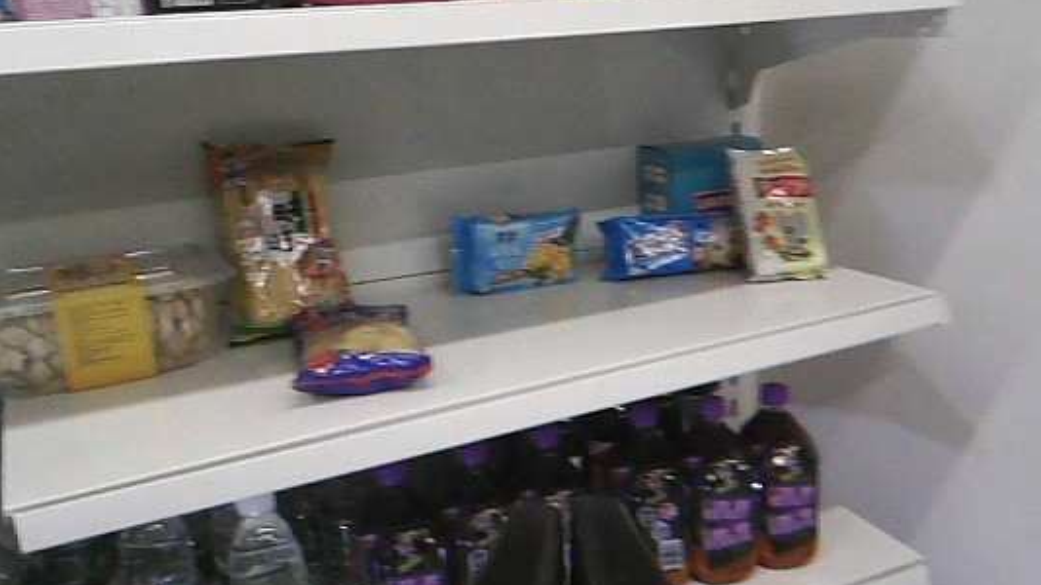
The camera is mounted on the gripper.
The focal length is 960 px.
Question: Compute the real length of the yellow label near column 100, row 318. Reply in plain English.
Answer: The overall length of the yellow label near column 100, row 318 works out to 4.1 in.

